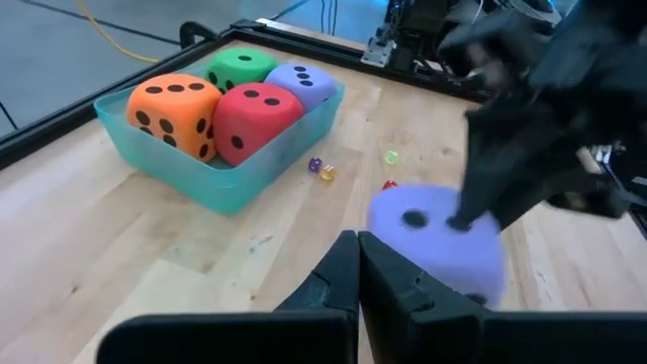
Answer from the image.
Check whether the end effector's approach axis comes within 5 cm of the held die at pixel [440, 238].
no
If the hand keeps moving straight where it points, how far until the fingertips are level with the held die at pixel [440, 238], in cm? No need to be exact.
8 cm
